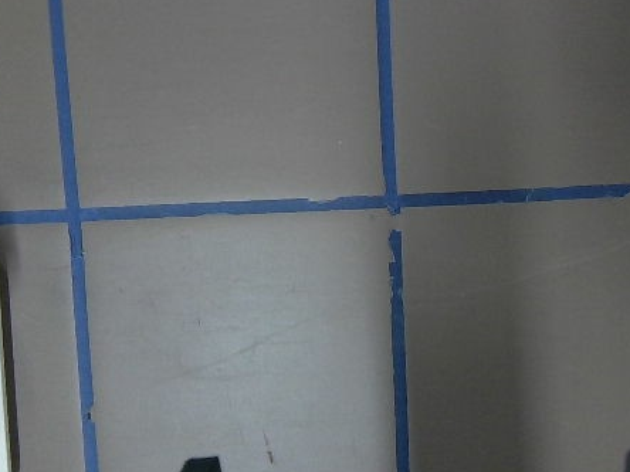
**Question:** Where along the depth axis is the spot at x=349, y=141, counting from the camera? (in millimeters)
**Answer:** 493

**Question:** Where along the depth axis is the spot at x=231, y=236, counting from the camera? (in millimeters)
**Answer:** 505

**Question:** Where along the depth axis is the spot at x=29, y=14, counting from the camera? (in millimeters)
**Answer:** 499

